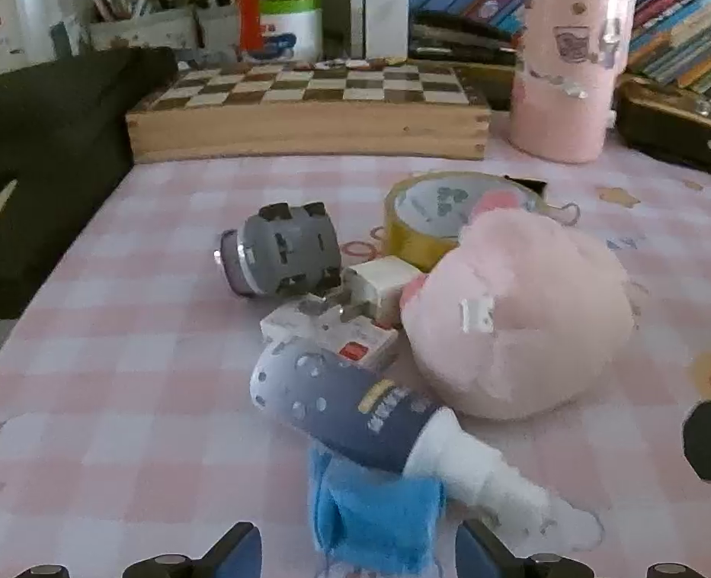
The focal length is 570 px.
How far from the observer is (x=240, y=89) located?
0.456 meters

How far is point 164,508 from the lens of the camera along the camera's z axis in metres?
0.191

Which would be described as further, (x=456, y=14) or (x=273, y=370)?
(x=456, y=14)

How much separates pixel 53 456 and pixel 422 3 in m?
0.572

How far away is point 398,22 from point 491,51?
0.374 ft

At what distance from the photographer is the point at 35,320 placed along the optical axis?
28.7 cm

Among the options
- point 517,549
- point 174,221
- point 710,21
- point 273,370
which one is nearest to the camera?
point 517,549

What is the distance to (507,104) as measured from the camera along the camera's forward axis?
1.858 ft

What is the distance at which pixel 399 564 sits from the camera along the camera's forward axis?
16.5cm

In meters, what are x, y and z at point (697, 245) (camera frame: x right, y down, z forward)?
(0.242, -0.041, 0.356)

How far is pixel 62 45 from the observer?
0.623 meters

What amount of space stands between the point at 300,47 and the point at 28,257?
394mm

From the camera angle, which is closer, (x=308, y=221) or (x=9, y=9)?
(x=308, y=221)

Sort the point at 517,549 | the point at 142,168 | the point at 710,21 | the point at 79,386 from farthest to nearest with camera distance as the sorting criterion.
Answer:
the point at 710,21
the point at 142,168
the point at 79,386
the point at 517,549

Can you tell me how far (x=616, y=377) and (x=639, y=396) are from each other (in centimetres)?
1.5

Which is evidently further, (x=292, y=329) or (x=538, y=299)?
(x=292, y=329)

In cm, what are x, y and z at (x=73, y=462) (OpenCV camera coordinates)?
(-11.8, 6.7, 20.8)

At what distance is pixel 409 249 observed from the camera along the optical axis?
0.925ft

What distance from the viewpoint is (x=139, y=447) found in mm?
215

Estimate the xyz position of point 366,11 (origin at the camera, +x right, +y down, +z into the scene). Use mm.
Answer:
(9, -273, 510)

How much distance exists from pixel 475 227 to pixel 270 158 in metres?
0.273

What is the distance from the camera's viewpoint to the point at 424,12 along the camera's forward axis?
0.564 metres
